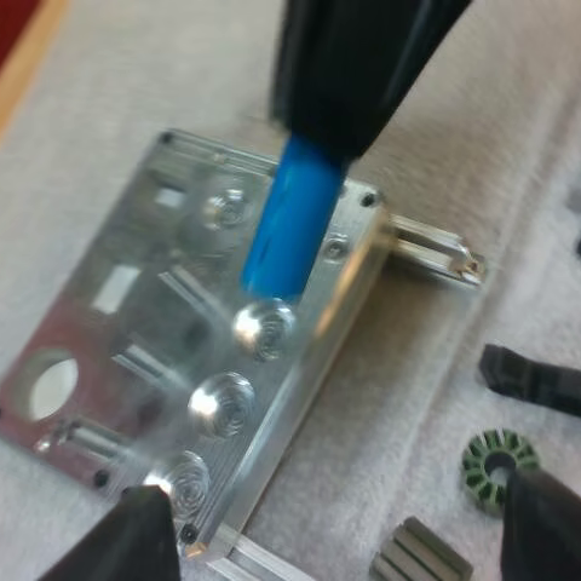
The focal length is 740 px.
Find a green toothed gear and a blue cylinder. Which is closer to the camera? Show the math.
Green toothed gear: pixel (492, 450), depth: about 38.2 cm
Blue cylinder: pixel (309, 180), depth: about 16.6 cm
Compare the depths: 16.6 < 38.2
Closer: blue cylinder
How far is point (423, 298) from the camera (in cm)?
46.4
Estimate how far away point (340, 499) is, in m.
0.429
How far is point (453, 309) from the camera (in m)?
0.456
